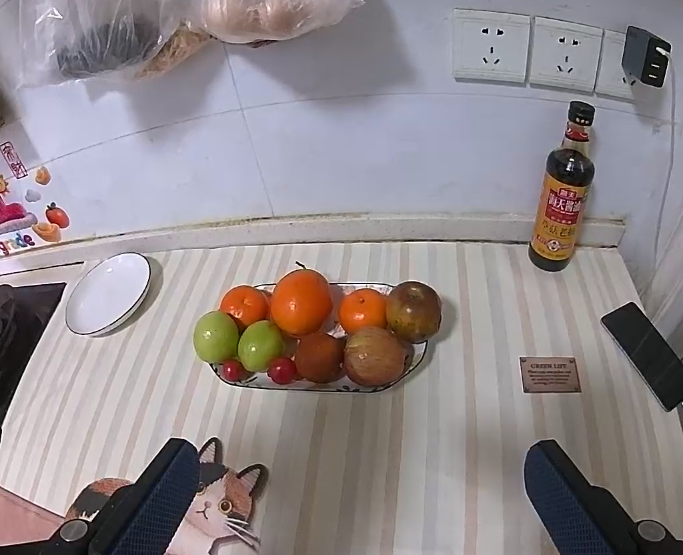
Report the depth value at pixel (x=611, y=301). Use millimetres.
489
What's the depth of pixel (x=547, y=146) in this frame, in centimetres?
47.6
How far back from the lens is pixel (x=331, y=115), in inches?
19.5
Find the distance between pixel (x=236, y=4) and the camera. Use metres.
0.298
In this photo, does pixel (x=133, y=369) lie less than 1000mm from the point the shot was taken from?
Yes
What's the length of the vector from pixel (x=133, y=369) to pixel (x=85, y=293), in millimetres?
221
